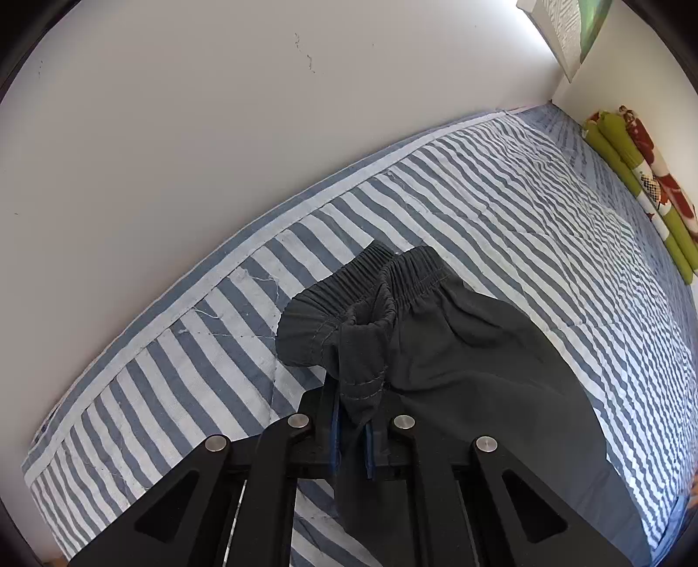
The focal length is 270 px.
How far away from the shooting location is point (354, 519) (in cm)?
10.3

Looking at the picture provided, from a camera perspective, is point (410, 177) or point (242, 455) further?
point (410, 177)

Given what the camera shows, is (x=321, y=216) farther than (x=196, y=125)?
Yes

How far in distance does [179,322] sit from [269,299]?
67 mm

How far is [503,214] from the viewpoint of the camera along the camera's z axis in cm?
22.9

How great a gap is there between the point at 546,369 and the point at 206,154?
0.929 feet

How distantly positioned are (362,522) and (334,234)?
7.30 inches

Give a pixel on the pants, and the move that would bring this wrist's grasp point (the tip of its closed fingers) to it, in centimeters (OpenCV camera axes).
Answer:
[436, 340], offset (5.3, -1.0, 2.1)

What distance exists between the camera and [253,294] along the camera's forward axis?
0.169 meters

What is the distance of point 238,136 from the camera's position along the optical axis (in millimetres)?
155

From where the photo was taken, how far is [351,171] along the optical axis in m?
0.230

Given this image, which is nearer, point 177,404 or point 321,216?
point 177,404

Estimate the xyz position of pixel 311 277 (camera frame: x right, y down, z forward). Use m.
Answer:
(-0.024, -0.014, 0.176)

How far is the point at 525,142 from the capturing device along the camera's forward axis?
0.329 meters

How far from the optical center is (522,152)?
30.3 centimetres

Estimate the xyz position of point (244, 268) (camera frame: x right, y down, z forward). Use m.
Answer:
(-0.072, -0.021, 0.177)

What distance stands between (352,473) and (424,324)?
0.093 m

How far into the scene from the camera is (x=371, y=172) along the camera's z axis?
9.07 inches
